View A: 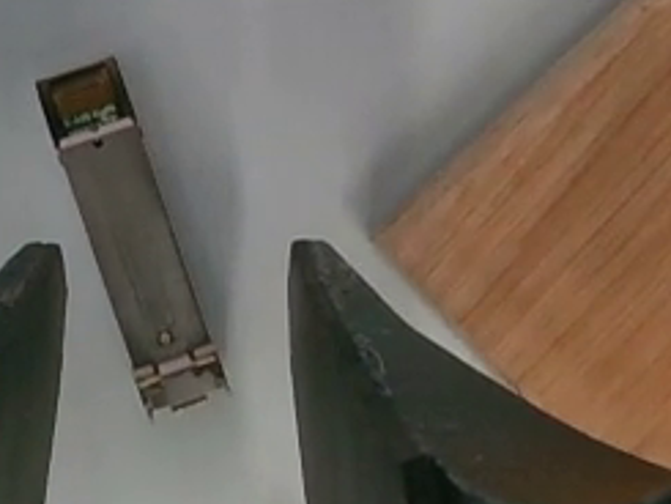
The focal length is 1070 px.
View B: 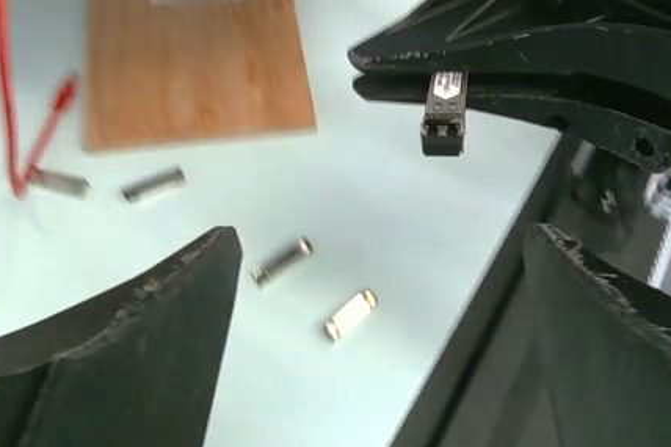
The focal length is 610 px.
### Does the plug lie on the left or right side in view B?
right

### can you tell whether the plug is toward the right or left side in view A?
left

